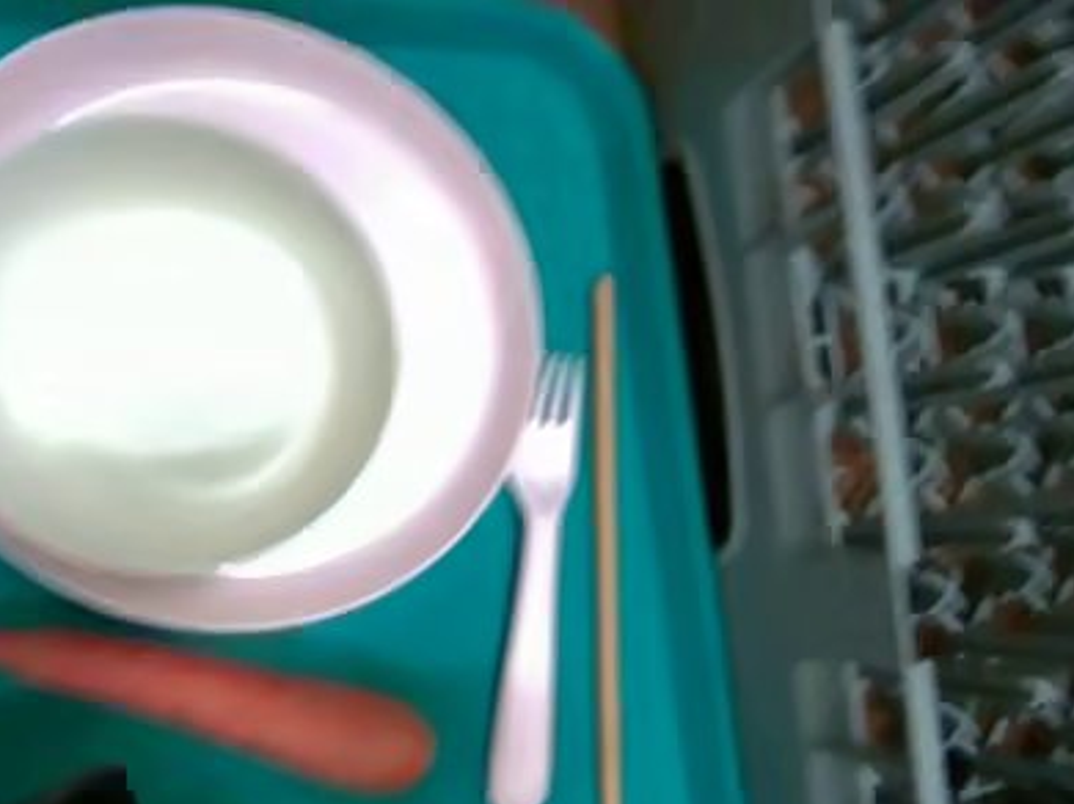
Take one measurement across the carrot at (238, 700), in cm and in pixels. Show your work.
True size ≈ 12.1 cm
Edges: (26, 630), (429, 764)
Size in the image = sqrt((429 - 26)^2 + (764 - 630)^2) = 425 px
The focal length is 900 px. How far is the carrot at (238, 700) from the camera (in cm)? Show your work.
Depth = focal length * true size / size in the image = 900 * 12.1 / 425 = 25.6 cm
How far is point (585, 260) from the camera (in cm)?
33.1
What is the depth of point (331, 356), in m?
0.269
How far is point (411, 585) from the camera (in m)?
0.302
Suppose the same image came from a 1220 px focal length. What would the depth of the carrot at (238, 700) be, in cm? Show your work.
Depth = focal length * true size / size in the image = 1220 * 12.1 / 425 = 34.7 cm
